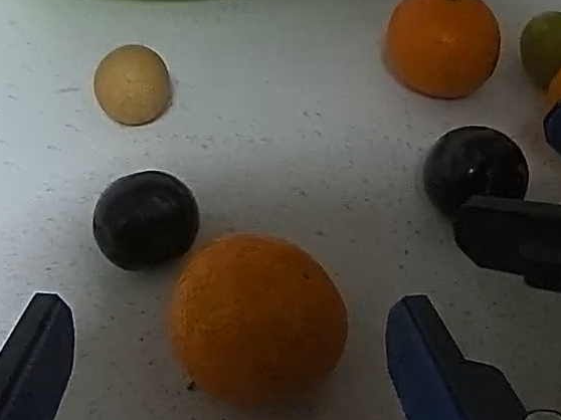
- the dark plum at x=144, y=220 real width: 2.8 cm
